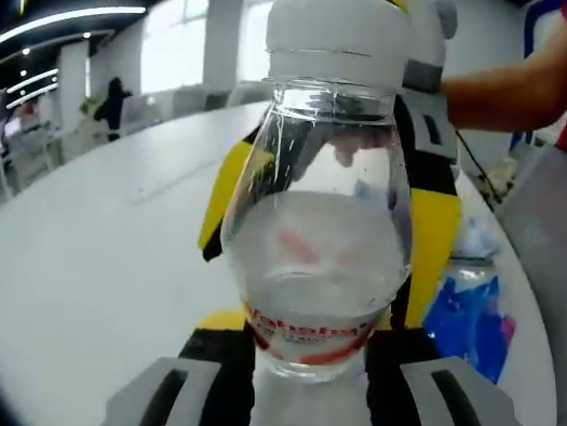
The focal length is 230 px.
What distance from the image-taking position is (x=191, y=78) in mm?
2796

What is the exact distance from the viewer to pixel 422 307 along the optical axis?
6.4cm

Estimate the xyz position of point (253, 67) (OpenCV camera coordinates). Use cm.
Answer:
(-42.0, -179.2, 242.1)

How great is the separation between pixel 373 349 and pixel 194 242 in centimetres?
21.5

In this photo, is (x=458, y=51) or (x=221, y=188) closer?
(x=221, y=188)

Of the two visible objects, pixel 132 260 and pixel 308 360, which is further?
pixel 132 260

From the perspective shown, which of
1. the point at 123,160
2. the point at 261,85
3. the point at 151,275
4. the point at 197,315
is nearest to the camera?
the point at 197,315

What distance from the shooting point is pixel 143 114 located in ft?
6.935

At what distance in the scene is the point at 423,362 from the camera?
0.052 m

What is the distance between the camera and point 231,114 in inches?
41.31

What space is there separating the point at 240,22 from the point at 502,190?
3.445 meters

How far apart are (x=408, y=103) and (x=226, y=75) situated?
314.0 centimetres

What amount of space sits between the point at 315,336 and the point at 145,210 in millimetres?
311

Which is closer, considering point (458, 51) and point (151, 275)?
point (151, 275)

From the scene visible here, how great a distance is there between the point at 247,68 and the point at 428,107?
298.5cm

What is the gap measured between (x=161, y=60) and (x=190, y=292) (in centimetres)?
423.9

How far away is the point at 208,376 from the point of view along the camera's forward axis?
2.23 inches

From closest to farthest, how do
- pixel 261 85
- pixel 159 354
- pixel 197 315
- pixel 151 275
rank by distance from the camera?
pixel 159 354, pixel 197 315, pixel 151 275, pixel 261 85

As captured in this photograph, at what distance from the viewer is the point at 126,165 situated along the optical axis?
448mm

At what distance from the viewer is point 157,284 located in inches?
7.24

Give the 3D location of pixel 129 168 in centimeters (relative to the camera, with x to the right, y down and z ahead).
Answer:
(-36.2, -10.1, 43.7)

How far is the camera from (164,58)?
2.790 meters

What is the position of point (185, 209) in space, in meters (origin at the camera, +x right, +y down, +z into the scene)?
(-0.135, -0.005, 0.294)
